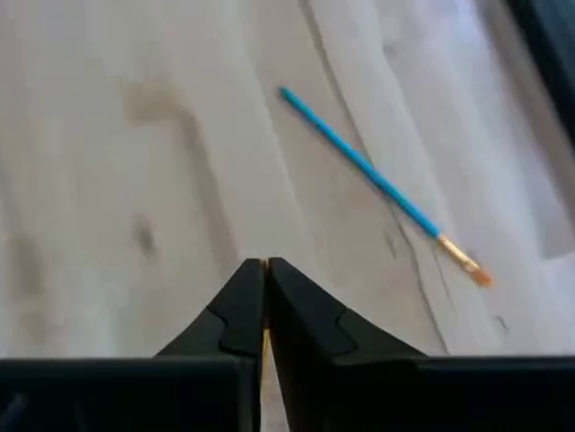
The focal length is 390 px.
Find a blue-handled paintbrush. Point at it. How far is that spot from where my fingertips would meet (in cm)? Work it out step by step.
Where the fingertips would meet: pixel (273, 279), depth ≈ 10.9 cm
Blue-handled paintbrush: pixel (363, 168), depth ≈ 25.0 cm
Forward = object depth − fingertip depth = 25.0 − 10.9 = 14.1 cm
Right of the fingertips ≈ 7.1 cm
Down from the fingertips ≈ -4.7 cm
Distance = √(forward² + right² + down²) = √(14.1² + 7.1² + (-4.7)²) = 16.5 cm
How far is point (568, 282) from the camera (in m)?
0.245
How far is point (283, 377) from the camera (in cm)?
8.6
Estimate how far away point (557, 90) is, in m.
0.262
